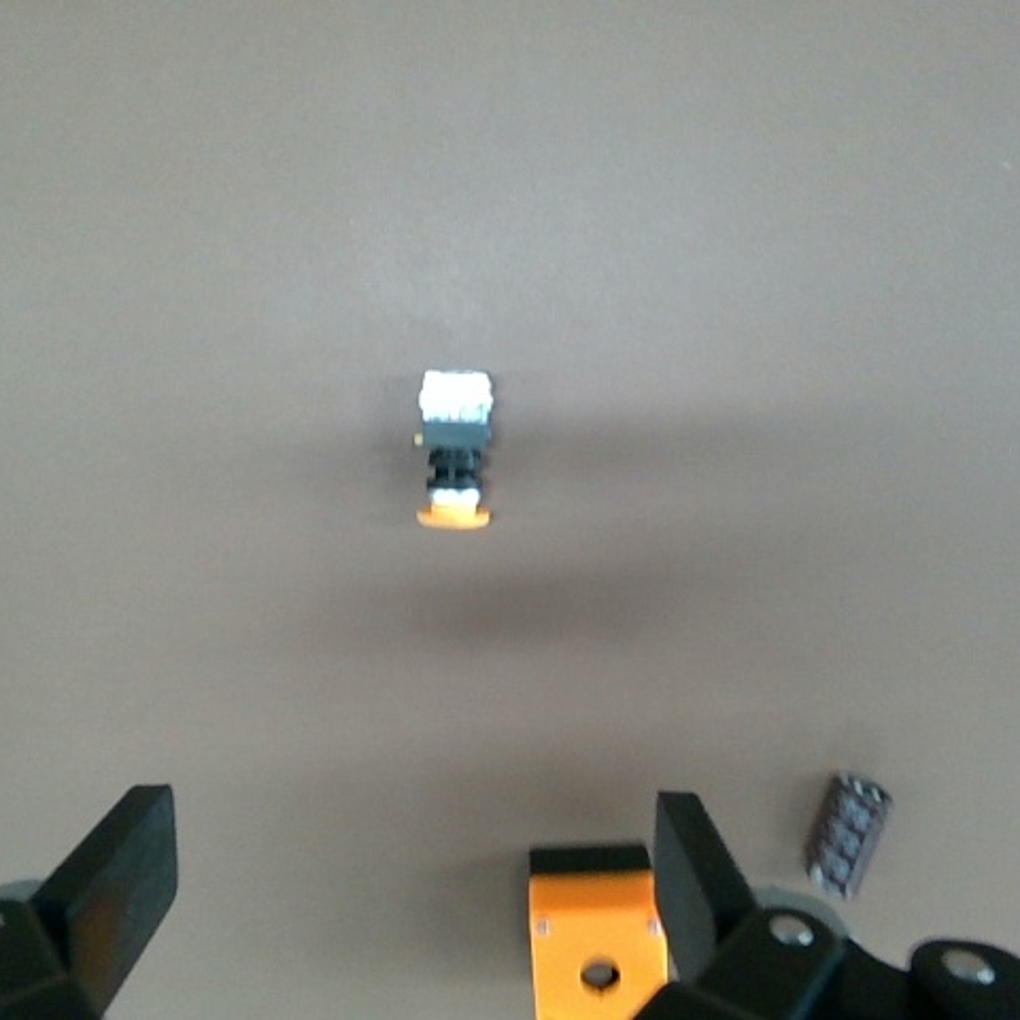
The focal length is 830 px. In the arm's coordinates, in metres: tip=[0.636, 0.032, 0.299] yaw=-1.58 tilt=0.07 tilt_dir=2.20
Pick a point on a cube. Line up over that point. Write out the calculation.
Cube: at (596, 940)
Spot straight below the gripper: (484, 535)
Error right in the image ≈ 0.059 m
Error up in the image ≈ -0.209 m
Image right, in the arm's axes = (cos(yaw), sin(yaw)) = (cos(-1.58), sin(-1.58)) = (-0.009, -1.000)
Image up, in the arm's axes = (-sin(yaw), cos(yaw)) = (1.000, -0.009)
Move = error right × image right + error up × image up = 0.059 × (-0.009, -1.000) + (-0.209) × (1.000, -0.009) = (-0.210, -0.057) m
Target = tip + move = (0.636, 0.032) + (-0.210, -0.057) = (0.426, -0.025) m
Distance to move = √((-0.210)² + (-0.057)²) = 0.218 m
Already lined up (within 0.02 m)? 0.218 ≥ 0.02, so no
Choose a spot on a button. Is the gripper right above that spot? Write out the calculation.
Button: at (453, 451)
Spot straight below the gripper: (484, 535)
Error right in the image ≈ -0.014 m
Error up in the image ≈ 0.048 m
Image right, in the arm's axes = (cos(yaw), sin(yaw)) = (cos(-1.58), sin(-1.58)) = (-0.009, -1.000)
Image up, in the arm's axes = (-sin(yaw), cos(yaw)) = (1.000, -0.009)
Move = error right × image right + error up × image up = -0.014 × (-0.009, -1.000) + 0.048 × (1.000, -0.009) = (0.048, 0.014) m
Target = tip + move = (0.636, 0.032) + (0.048, 0.014) = (0.684, 0.046) m
Distance to move = √(0.048² + 0.014²) = 0.050 m
Lined up (within 0.02 m)? 0.050 ≥ 0.02, so no
